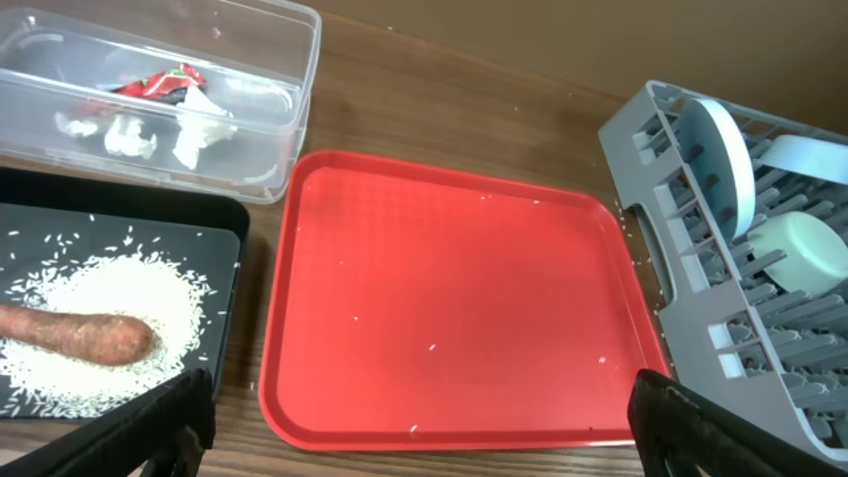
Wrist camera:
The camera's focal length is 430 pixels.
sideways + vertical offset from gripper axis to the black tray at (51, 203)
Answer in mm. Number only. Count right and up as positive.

(-316, -59)

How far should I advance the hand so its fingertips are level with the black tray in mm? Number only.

265

